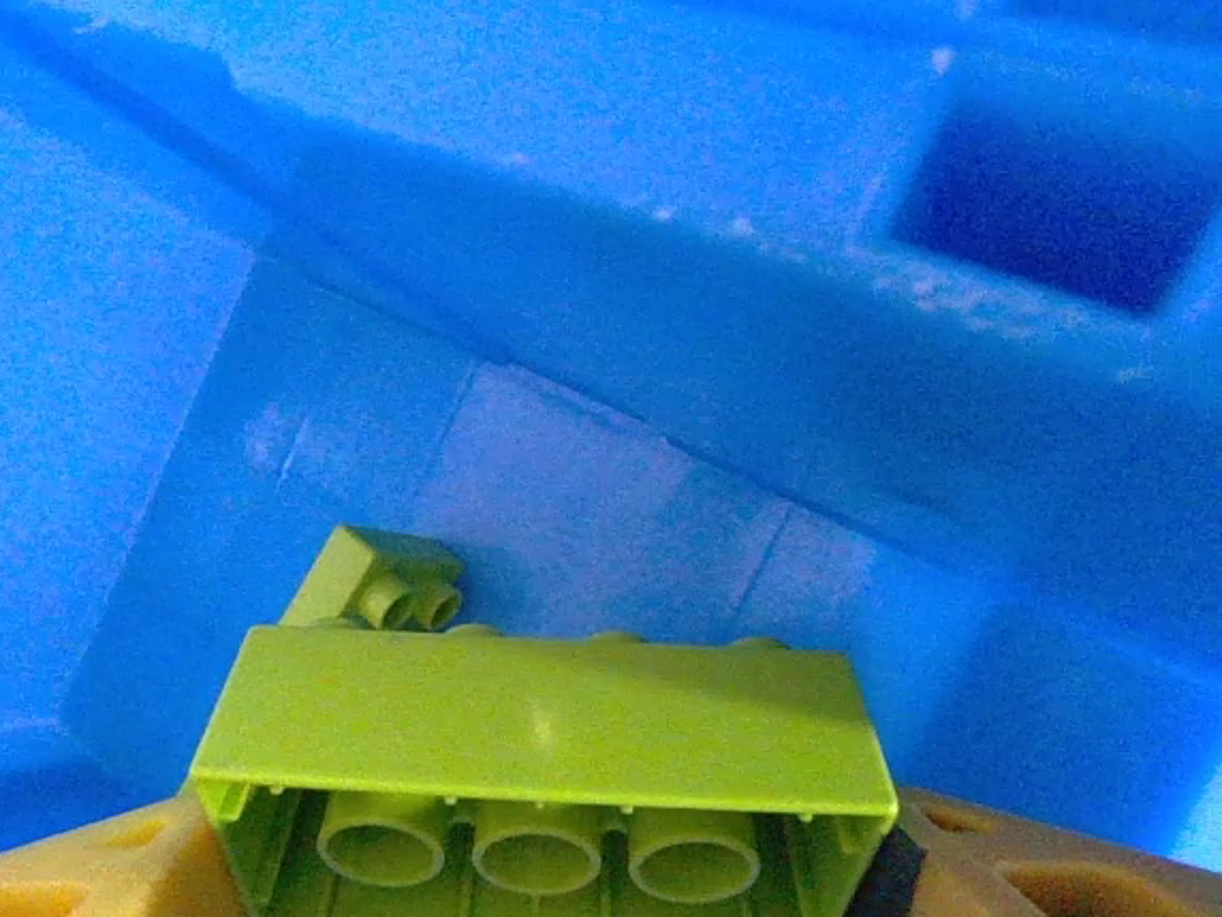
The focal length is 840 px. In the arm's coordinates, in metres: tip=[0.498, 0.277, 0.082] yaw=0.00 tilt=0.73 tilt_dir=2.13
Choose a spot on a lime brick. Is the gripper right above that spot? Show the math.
Lime brick: at (535, 725)
Going straight down, the gripper lands at: (541, 832)
Offset right in the picture ≈ 0.006 m
Offset up in the picture ≈ 0.013 m
Picture right, in the arm's axes = (cos(yaw), sin(yaw)) = (cos(0.00), sin(0.00)) = (1.000, 0.000)
Picture up, in the arm's axes = (-sin(yaw), cos(yaw)) = (0.000, 1.000)
Move = offset right × picture right + offset up × picture up = 0.006 × (1.000, 0.000) + 0.013 × (0.000, 1.000) = (0.006, 0.013) m
Target = tip + move = (0.498, 0.277) + (0.006, 0.013) = (0.504, 0.290) m
Length of the move = √(0.006² + 0.013²) = 0.014 m
Lined up (within 0.02 m)? 0.014 < 0.02, so yes
